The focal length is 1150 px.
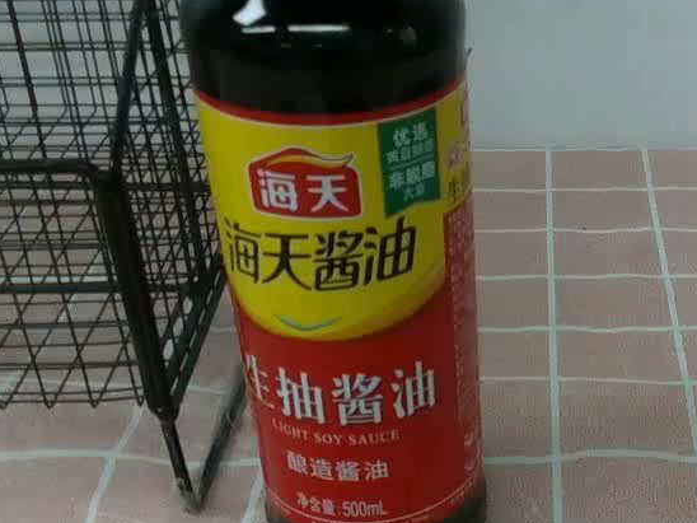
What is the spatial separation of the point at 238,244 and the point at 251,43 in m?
0.052

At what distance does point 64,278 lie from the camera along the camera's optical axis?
50.6cm

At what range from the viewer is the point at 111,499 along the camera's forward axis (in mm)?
385

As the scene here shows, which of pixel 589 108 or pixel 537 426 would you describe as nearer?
pixel 537 426

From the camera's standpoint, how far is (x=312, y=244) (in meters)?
0.260

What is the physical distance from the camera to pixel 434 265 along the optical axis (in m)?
0.274

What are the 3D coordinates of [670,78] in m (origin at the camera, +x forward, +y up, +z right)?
(0.561, 0.091, 0.158)

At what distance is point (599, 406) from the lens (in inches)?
15.73

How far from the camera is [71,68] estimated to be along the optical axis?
60.1 centimetres

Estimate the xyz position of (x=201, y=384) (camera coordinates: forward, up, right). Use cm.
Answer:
(43.4, -4.6, -5.3)

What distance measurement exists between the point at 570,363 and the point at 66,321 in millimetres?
201

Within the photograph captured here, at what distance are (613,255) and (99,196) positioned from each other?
0.246 meters

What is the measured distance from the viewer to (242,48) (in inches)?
9.38

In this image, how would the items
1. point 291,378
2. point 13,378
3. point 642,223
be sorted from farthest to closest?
point 642,223 → point 13,378 → point 291,378

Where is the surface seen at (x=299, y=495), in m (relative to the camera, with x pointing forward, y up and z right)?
(0.310, -0.063, -0.013)

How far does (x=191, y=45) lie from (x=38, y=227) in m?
0.319

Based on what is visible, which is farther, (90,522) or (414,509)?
(90,522)

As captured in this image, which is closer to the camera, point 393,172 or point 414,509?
point 393,172

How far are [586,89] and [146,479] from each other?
0.991 ft

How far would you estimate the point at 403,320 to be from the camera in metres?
0.276

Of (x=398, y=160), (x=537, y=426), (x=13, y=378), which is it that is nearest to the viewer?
(x=398, y=160)

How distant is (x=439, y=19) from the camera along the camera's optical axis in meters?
0.244

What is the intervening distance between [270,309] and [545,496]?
13.4 centimetres
